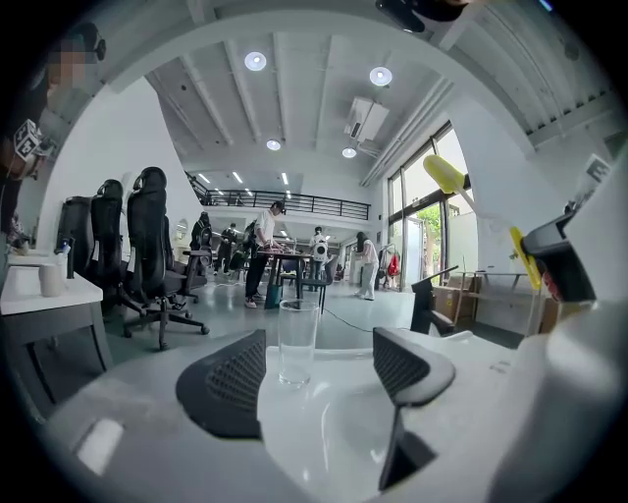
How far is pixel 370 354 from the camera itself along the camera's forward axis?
0.933 feet

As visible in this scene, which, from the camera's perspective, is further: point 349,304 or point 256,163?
point 256,163

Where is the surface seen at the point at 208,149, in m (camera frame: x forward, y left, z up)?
(5.440, 5.495, 5.343)

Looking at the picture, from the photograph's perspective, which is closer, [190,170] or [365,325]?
[365,325]

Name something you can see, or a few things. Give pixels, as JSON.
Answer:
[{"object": "cup", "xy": [296, 341]}]

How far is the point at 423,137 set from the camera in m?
2.830

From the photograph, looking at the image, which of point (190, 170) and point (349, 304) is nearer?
point (349, 304)

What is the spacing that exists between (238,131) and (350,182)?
547.5 centimetres

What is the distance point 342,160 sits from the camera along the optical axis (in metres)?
6.029

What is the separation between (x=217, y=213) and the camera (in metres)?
5.555

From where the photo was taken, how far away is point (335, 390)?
0.615ft

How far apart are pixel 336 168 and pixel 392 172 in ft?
8.271

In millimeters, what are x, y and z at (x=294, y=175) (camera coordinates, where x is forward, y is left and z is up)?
(6306, 1083, 3755)

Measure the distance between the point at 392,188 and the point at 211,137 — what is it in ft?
26.375

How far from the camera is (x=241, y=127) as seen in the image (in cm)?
463.7

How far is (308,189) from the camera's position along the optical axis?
6.011 meters

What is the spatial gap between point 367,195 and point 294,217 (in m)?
3.374

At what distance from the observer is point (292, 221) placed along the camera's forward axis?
18.939ft
